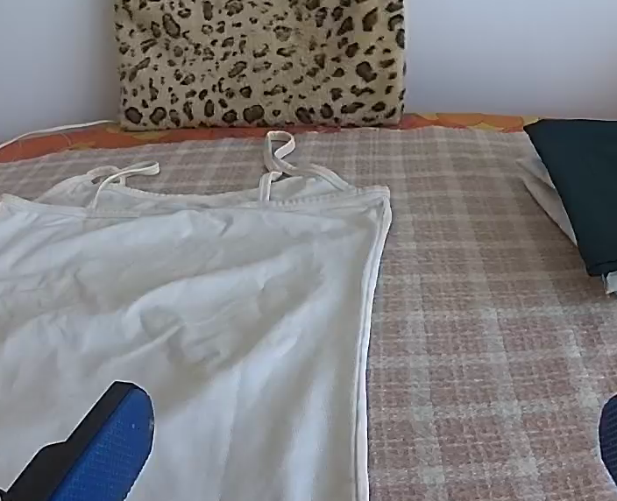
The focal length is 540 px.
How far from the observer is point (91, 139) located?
671 millimetres

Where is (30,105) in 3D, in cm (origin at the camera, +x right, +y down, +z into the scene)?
(-43.6, -21.8, 74.2)

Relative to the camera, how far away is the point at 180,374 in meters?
0.309

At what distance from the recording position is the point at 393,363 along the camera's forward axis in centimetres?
31.4

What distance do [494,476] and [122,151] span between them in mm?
532

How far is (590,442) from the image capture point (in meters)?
0.248

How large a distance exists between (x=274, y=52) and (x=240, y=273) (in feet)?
1.099

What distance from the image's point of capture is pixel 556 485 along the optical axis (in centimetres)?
23.1

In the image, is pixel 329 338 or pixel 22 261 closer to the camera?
pixel 329 338

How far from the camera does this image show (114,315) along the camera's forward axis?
354mm

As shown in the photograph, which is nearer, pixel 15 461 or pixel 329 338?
pixel 15 461

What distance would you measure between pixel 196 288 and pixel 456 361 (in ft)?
0.592

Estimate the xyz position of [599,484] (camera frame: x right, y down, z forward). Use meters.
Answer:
(0.143, 0.120, 0.226)

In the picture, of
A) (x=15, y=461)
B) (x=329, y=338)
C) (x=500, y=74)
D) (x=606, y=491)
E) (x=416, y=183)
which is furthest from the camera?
(x=500, y=74)

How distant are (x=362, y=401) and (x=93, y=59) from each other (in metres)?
0.640

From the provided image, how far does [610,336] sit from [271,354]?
21.6cm

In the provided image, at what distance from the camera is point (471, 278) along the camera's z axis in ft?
1.222

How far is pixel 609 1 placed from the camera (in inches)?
23.41

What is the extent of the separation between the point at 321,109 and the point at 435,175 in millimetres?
181

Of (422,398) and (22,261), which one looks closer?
(422,398)

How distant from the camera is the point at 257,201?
46.3 centimetres

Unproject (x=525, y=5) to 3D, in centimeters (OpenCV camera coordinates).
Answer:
(27.6, -32.1, 61.6)

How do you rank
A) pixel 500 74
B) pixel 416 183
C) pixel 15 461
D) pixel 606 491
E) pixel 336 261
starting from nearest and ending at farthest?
pixel 606 491 → pixel 15 461 → pixel 336 261 → pixel 416 183 → pixel 500 74
